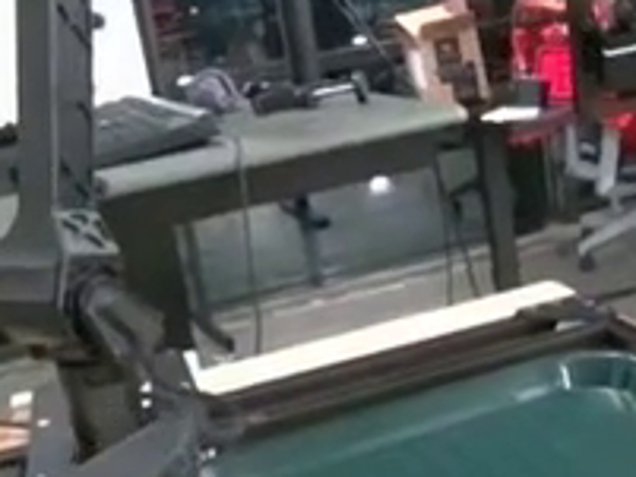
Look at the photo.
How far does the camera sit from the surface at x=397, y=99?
1280mm
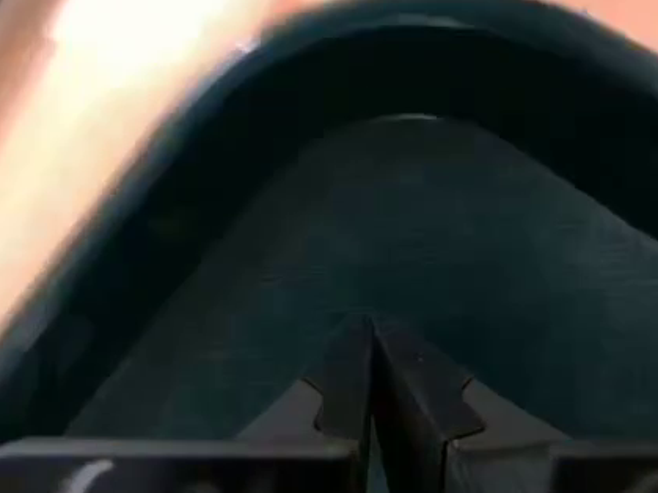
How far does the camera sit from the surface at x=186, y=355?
129mm
